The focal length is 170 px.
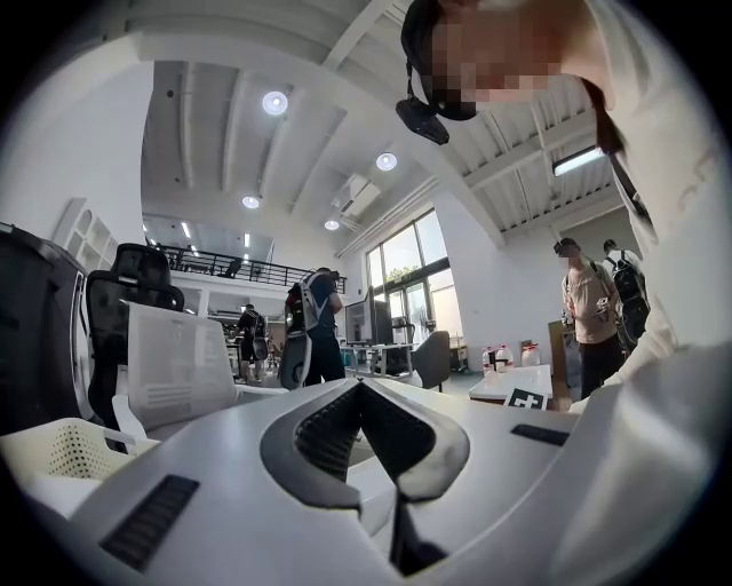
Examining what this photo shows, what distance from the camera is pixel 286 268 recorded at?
610.7 centimetres

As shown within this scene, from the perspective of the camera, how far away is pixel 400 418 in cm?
7.4

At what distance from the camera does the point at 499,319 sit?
9.795ft

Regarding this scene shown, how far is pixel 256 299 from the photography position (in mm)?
5603

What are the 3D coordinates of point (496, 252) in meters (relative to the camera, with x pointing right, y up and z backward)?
(2.883, 0.864, -3.117)

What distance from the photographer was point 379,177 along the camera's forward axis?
5179 millimetres

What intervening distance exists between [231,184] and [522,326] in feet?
31.486

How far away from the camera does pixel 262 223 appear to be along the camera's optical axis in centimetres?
589.7

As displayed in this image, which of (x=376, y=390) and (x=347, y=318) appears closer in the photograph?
(x=376, y=390)

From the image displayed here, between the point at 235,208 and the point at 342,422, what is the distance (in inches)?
303.67

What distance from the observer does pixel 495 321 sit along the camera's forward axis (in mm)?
3036

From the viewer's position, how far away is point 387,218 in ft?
18.661

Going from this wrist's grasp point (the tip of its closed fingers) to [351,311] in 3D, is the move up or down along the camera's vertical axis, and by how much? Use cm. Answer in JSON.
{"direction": "down", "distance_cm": 17.8}

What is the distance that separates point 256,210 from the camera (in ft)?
18.715

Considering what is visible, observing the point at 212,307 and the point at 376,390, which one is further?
the point at 212,307

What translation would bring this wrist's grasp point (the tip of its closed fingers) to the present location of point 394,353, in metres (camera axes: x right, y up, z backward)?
(0.437, -0.821, -2.269)

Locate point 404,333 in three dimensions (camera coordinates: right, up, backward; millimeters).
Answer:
(1322, -1324, -5355)

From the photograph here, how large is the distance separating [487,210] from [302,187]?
5.926 metres

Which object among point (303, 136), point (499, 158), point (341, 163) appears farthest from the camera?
point (341, 163)

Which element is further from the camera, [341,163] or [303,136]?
[341,163]

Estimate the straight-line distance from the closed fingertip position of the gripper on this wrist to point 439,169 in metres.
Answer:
2.088

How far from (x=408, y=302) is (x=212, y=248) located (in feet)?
23.974

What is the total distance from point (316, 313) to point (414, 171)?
5.587 meters

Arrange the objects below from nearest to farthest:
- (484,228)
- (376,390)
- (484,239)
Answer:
(376,390), (484,228), (484,239)

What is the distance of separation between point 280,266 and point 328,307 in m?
5.367

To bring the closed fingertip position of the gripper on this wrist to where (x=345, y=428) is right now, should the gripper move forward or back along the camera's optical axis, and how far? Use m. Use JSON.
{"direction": "back", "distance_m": 0.021}

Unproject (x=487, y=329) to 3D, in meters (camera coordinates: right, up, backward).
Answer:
(2.646, -0.779, -3.150)
